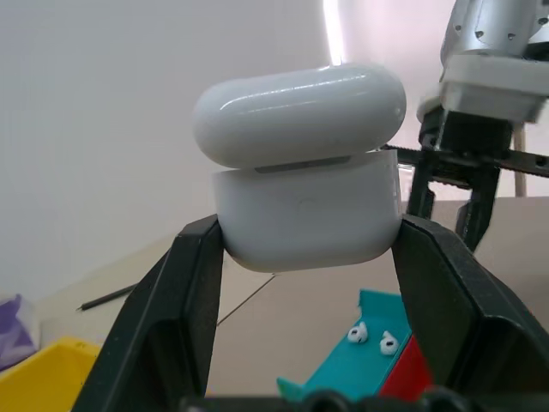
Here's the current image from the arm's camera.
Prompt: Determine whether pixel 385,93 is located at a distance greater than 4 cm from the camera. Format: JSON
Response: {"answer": true}

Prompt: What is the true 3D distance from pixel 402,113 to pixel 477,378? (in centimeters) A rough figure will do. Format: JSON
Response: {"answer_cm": 6}

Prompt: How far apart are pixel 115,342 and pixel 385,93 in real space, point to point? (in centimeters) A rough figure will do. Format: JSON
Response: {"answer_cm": 7}

